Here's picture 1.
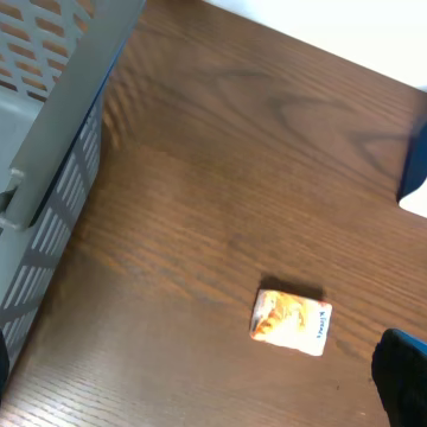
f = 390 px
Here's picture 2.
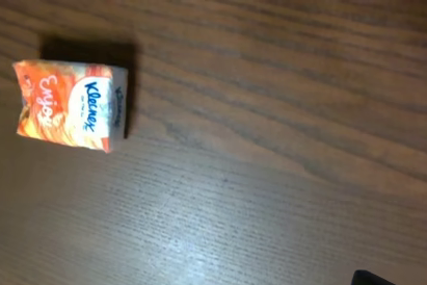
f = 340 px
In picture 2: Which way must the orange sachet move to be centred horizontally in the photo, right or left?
right
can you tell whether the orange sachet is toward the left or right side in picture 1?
right
